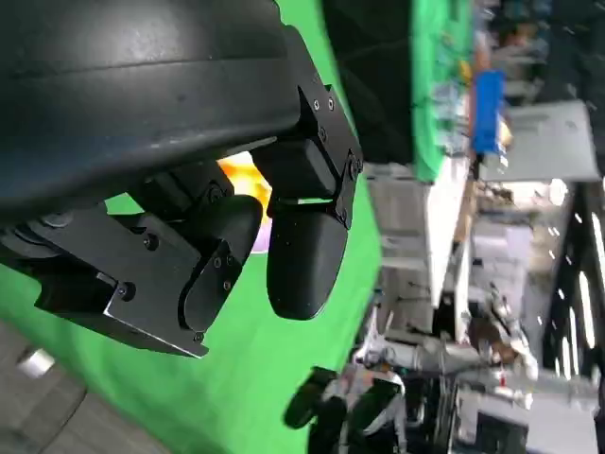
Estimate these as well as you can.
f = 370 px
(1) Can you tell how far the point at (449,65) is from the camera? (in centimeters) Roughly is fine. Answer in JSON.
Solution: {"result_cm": 117}
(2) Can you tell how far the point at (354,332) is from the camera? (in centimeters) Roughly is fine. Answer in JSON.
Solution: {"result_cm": 84}
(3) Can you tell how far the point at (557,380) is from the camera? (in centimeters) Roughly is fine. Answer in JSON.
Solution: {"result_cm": 274}
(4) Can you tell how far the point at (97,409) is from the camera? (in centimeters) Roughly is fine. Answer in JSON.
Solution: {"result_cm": 105}
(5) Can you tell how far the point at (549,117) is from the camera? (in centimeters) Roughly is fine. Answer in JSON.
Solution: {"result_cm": 154}
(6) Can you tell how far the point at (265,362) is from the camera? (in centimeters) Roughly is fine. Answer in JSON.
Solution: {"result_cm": 53}
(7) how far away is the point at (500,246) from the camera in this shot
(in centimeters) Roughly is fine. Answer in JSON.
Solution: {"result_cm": 428}
